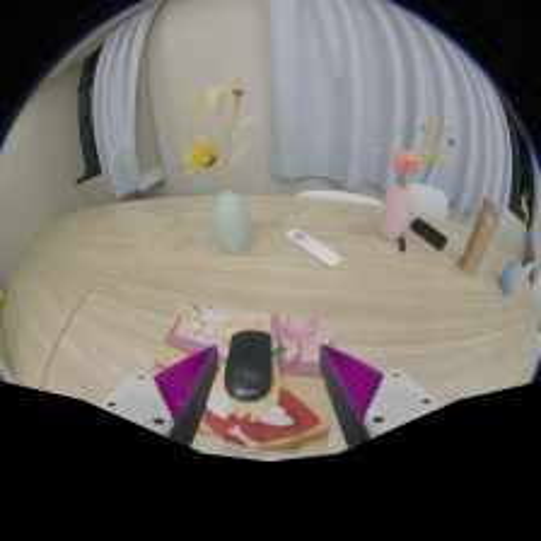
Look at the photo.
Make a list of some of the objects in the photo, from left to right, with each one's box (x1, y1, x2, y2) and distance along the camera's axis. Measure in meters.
colorful mouse pad: [155, 304, 336, 454]; 0.215 m
black rectangular object: [169, 348, 217, 447]; 0.067 m
yellow flower: [184, 138, 217, 174]; 0.302 m
light green vase: [213, 191, 251, 254]; 0.374 m
black computer mouse: [225, 331, 273, 401]; 0.233 m
white remote control: [287, 229, 341, 268]; 0.466 m
white chair: [297, 191, 382, 205]; 0.680 m
black rectangular object: [319, 348, 370, 447]; 0.065 m
pink vase: [379, 181, 413, 242]; 0.403 m
white chair: [411, 184, 449, 220]; 0.861 m
black rectangular object: [411, 217, 447, 251]; 0.468 m

